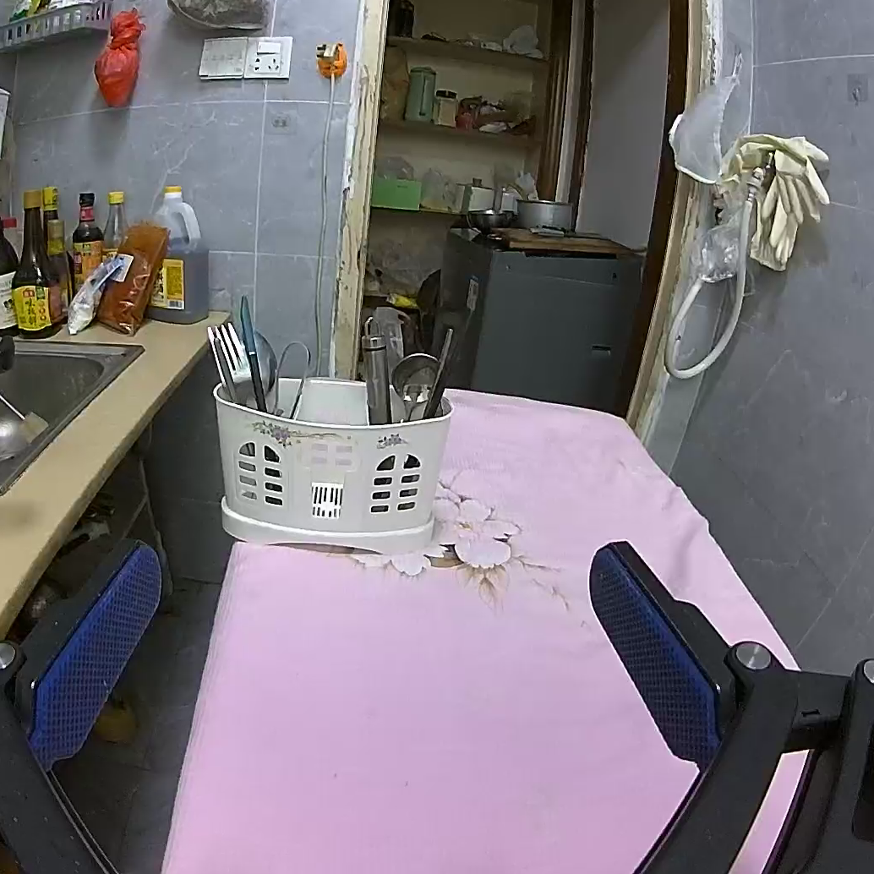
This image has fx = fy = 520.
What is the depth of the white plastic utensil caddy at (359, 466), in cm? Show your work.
Physical size ≈ 17.4 cm
Opposite edges: (220, 454), (438, 473)
Size in pixels = √((438 − 220)² + (473 − 454)²) = 219 px
Depth = focal length × physical size ÷ size in pixels = 520 × 17.4 ÷ 219 = 41.3 cm
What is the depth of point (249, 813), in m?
0.210
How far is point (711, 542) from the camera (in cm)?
44.5
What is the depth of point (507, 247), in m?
1.331
